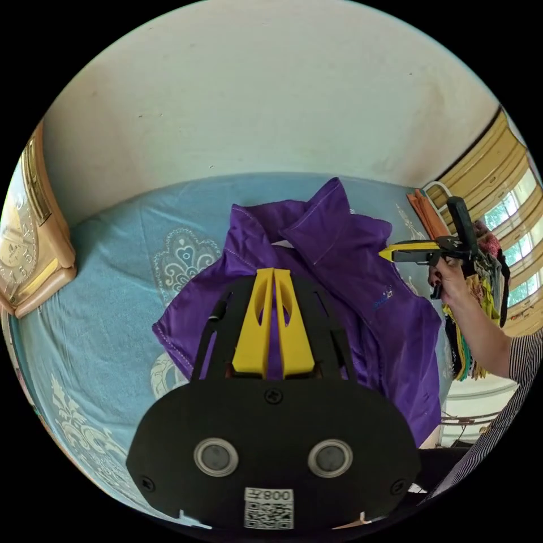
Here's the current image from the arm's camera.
Q1. Please verify whether the lens is less than 0.5 m from pixel (219, 249). True or false?
A1. true

Q2. between pixel (132, 270) and pixel (317, 182) which is further from camera
A2. pixel (317, 182)

Q3. Quick check: how far is pixel (132, 270) from pixel (158, 279) (meters)? Roughly is fine.
A3. around 0.05 m

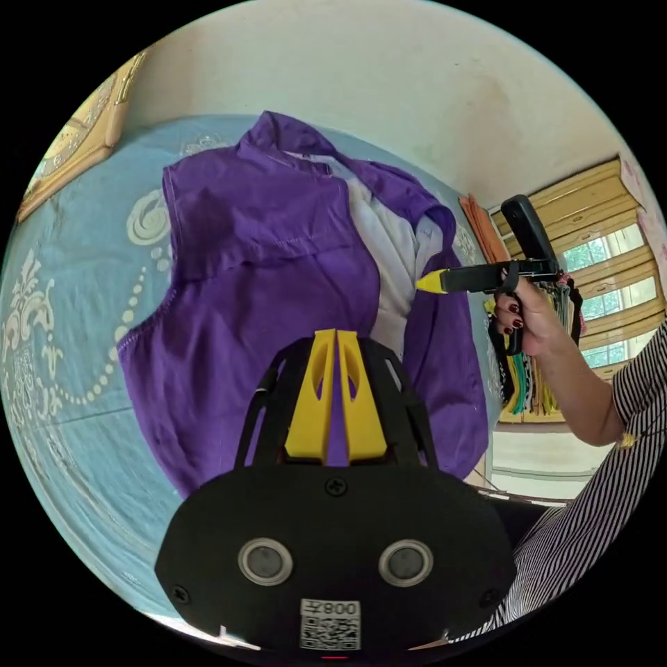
Q4. Please verify whether the lens is less than 0.26 m from pixel (177, 219). True or false?
A4. true

Q5. between pixel (283, 331) and pixel (376, 233) which is further from camera
A5. pixel (376, 233)

Q6. Quick check: how far is pixel (431, 310) from pixel (177, 219) (meters)? Roughly is fine.
A6. around 0.38 m

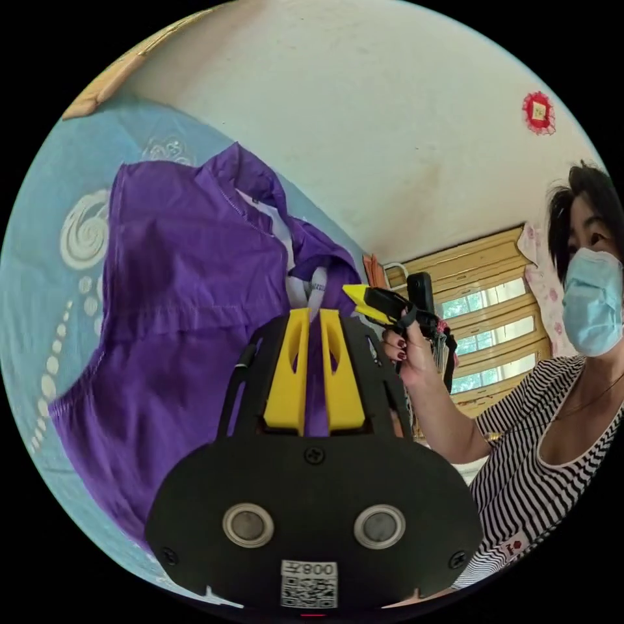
Q7. Please verify whether the lens is less than 0.4 m from pixel (234, 183). True or false?
A7. true

Q8. between pixel (446, 239) and pixel (195, 366) which is further from camera
A8. pixel (446, 239)

Q9. Quick check: how far is pixel (288, 227) from pixel (244, 171) (meters)? Roughly is fine.
A9. around 0.14 m

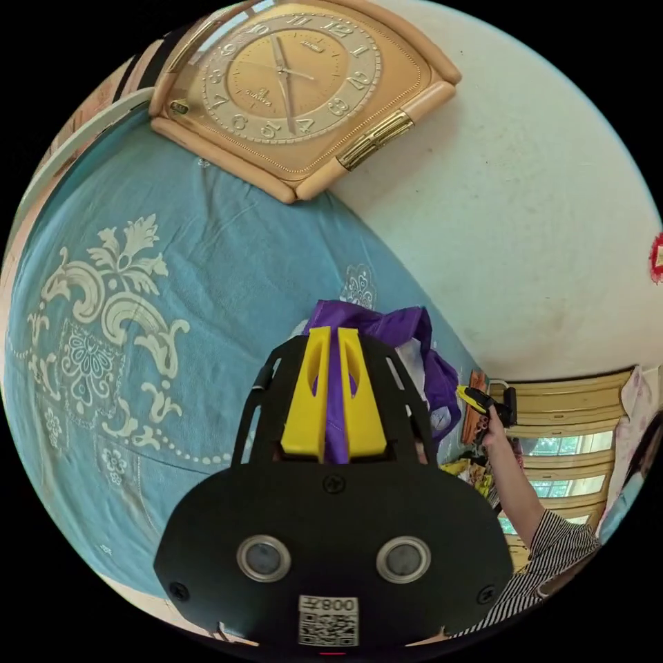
Q10. Please verify whether the lens is less than 0.03 m from pixel (416, 474). True or false?
A10. false

Q11. between pixel (380, 307) and pixel (465, 469) which is further from camera
A11. pixel (465, 469)

Q12. Quick check: how far is pixel (338, 474) from pixel (465, 416) (meters)? Roughly is fine.
A12. around 1.25 m

